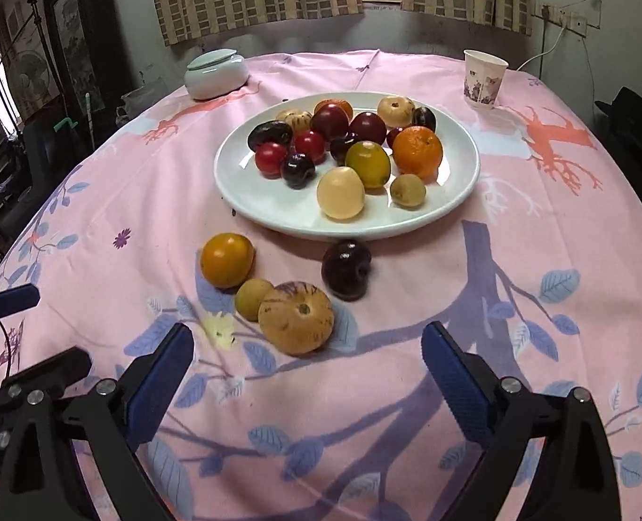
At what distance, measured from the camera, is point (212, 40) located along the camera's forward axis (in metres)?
0.97

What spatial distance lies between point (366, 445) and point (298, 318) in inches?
3.14

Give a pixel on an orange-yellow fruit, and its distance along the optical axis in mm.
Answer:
[227, 259], 186 mm

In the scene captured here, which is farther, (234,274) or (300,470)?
(234,274)

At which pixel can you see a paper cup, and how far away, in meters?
(484, 78), 0.310 meters

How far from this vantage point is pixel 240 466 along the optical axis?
0.409 feet

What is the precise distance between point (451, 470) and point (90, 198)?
49.0 cm

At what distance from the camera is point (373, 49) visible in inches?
35.35

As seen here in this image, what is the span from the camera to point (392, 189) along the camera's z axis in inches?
8.64

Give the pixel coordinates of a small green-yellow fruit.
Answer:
(251, 298)

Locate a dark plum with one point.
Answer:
(346, 270)

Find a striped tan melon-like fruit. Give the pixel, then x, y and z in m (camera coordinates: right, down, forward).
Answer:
(297, 325), at (-0.012, 0.034, 0.149)

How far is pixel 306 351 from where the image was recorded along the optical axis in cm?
15.6

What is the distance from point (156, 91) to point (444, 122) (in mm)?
1145

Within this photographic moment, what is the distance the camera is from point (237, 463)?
0.412 ft

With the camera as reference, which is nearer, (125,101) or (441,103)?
(441,103)

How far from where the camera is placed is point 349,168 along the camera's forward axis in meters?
0.21

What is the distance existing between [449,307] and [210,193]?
0.24 metres

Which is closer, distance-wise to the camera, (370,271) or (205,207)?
(370,271)

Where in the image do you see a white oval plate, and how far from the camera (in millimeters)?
[454, 201], 185 millimeters

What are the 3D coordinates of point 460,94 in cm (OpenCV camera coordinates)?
(23.4, -27.0, 38.0)

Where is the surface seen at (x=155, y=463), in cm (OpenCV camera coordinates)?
(-9.7, 12.5, 12.1)

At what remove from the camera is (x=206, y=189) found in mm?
283
